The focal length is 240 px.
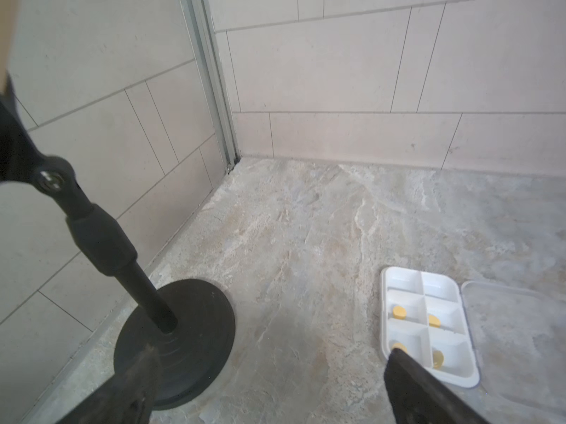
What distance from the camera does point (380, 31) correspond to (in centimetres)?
34.2

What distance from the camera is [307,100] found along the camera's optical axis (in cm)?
42.2

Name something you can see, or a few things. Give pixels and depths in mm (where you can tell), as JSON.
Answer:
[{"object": "black round-based stand", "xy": [200, 330], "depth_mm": 210}, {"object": "clear-lidded pillbox", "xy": [424, 319]}]

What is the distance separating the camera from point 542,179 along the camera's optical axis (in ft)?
1.129

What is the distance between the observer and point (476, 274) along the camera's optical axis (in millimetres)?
248

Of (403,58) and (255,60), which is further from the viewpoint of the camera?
(255,60)

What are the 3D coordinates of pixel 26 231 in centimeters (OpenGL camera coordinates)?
(-25.4, -1.8, -22.2)

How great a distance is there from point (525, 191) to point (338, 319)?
312 mm

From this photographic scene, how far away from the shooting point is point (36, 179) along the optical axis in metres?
0.109

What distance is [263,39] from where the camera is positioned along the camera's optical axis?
0.391m

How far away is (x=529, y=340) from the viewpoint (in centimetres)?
19.9

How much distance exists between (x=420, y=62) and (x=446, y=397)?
396mm

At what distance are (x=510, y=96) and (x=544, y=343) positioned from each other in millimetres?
294

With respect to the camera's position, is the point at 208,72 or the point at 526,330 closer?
the point at 526,330

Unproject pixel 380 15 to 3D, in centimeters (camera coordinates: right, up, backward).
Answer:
(12.9, 24.4, -33.3)

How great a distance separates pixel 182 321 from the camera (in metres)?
0.215

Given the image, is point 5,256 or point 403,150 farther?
point 403,150

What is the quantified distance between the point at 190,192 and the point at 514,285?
0.441m
